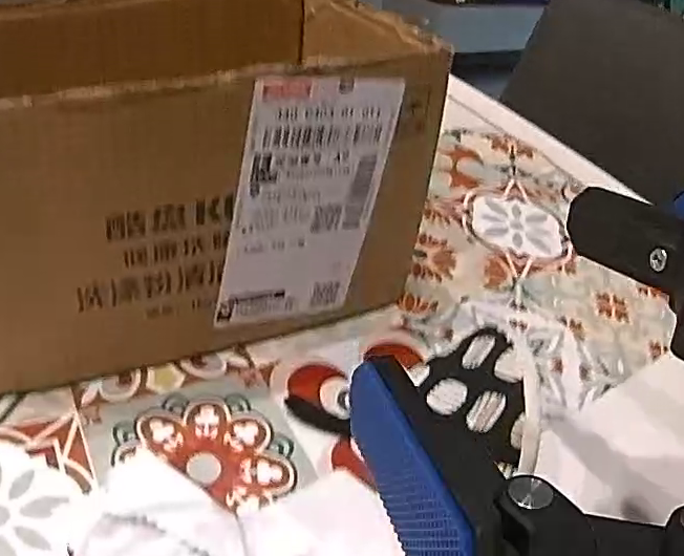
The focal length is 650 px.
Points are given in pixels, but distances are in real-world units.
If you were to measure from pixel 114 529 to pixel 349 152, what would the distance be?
0.609 feet

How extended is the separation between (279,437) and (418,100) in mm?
164

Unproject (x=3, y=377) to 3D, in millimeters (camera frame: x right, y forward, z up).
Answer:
(-151, 264, -49)

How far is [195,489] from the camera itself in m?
0.24

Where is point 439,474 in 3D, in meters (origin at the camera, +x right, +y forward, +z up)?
(0.016, 0.095, -0.029)

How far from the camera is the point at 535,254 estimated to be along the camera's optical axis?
0.43 m

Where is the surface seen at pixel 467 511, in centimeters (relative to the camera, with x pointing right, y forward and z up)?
(2.0, 8.8, -3.3)

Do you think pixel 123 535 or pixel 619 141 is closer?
pixel 123 535

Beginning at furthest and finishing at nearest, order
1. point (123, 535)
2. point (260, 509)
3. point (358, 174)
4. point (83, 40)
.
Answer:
point (83, 40) → point (358, 174) → point (260, 509) → point (123, 535)

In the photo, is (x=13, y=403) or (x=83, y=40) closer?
(x=13, y=403)

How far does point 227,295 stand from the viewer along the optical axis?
298 millimetres

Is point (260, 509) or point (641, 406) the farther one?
point (641, 406)

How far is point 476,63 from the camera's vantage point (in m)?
2.55

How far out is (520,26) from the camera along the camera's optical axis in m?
2.54

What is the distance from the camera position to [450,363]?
0.959 feet

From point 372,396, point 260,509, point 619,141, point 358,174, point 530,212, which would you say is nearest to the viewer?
point 372,396

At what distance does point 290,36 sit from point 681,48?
1.337ft

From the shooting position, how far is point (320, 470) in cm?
27.9

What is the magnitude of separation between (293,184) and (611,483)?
213mm

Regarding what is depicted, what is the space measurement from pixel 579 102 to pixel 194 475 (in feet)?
1.74

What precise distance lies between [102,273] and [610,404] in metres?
0.27

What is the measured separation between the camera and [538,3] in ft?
8.34

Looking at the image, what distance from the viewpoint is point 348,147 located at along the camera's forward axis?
27.9 centimetres
